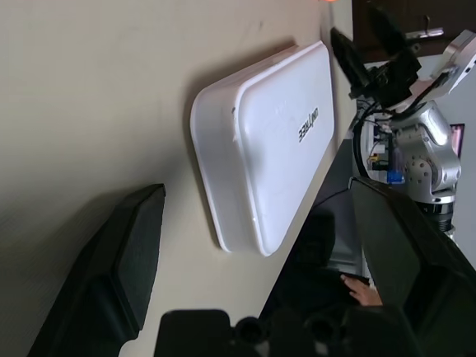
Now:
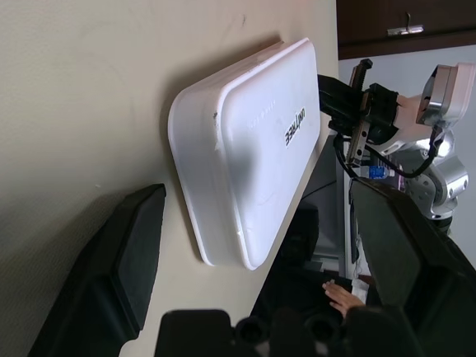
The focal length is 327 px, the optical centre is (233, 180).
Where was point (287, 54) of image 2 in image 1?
[302, 55]
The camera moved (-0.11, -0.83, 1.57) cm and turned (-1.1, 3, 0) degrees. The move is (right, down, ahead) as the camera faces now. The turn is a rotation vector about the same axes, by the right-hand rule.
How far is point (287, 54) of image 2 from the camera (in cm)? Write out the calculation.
Match in image 1: (302, 55)
Lens distortion: small
Corrected for the turn = (302, 55) rotated by (1.1, -3, 0) degrees = (285, 49)
Disparity in y = 49 − 54 = -5 px, too small to triangulate
Estimated depth ≈ 21.8 cm
